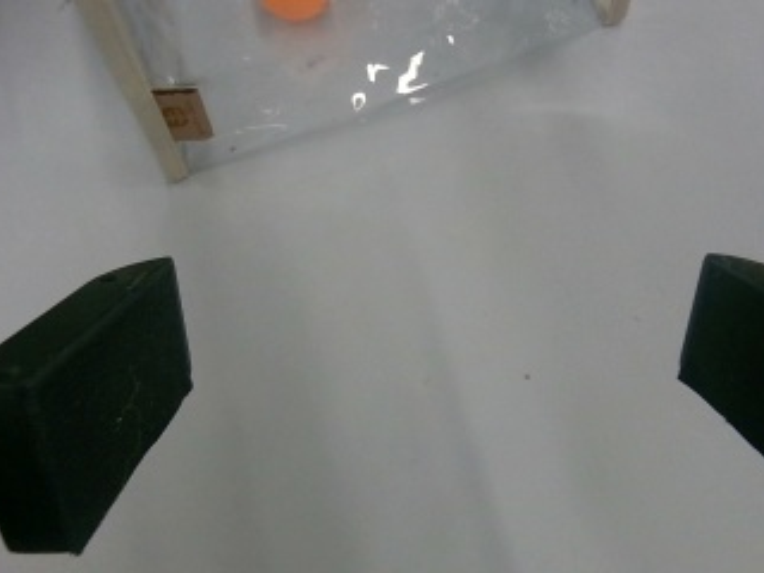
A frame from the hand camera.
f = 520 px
### Grasp planning: width of the small tan tag in centimeters? Digits only.
1.8

### What depth would a depth sensor at the camera report for the small tan tag in centimeters? Digits only.
21.7

